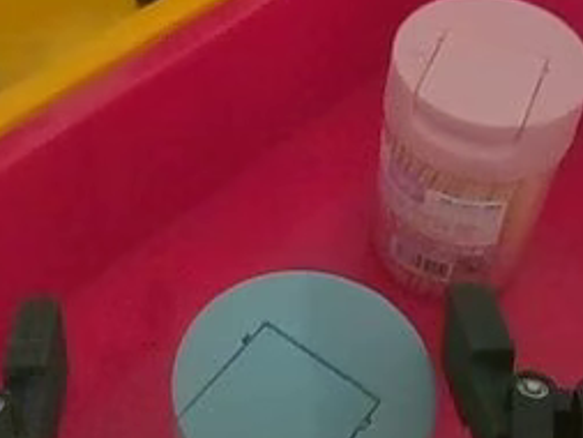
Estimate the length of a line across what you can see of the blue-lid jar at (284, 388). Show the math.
Real size ≈ 4.7 cm
Endpoints: (173, 388), (434, 388)
Apparent size = 434 − 173 = 261 px
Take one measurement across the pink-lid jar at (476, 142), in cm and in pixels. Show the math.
Real size ≈ 4.5 cm
Endpoints: (383, 127), (562, 157)
Apparent size = √((562 − 383)² + (157 − 127)²) = 181 px
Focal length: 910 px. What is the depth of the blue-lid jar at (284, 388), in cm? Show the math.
Depth = focal length × real size ÷ apparent size = 910 × 4.7 ÷ 261 = 16.4 cm
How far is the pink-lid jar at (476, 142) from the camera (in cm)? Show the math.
Depth = focal length × real size ÷ apparent size = 910 × 4.5 ÷ 181 = 22.6 cm
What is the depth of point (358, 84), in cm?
32.8
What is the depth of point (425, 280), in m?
0.262
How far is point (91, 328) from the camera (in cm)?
26.8
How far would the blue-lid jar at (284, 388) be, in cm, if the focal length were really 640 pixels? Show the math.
Depth = focal length × real size ÷ apparent size = 640 × 4.7 ÷ 261 = 11.5 cm
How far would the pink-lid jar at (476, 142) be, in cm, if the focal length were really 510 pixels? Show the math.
Depth = focal length × real size ÷ apparent size = 510 × 4.5 ÷ 181 = 12.7 cm
